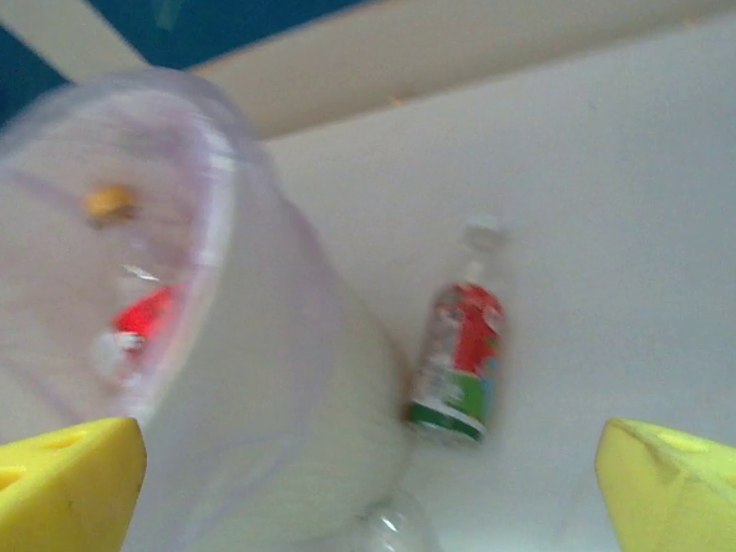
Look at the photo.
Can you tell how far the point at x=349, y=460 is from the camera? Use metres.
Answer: The range from the camera to the point at x=349, y=460 is 0.327 metres.
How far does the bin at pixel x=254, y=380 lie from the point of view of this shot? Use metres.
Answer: By my estimate, the bin at pixel x=254, y=380 is 0.207 metres from the camera.
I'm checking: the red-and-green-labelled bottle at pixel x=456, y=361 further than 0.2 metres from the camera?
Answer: Yes
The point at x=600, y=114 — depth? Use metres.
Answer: By my estimate, the point at x=600, y=114 is 0.490 metres from the camera.
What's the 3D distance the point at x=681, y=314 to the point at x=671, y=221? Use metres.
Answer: The vector from the point at x=681, y=314 to the point at x=671, y=221 has a length of 0.085 metres.
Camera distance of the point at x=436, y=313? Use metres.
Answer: In camera coordinates, the point at x=436, y=313 has a depth of 0.410 metres.
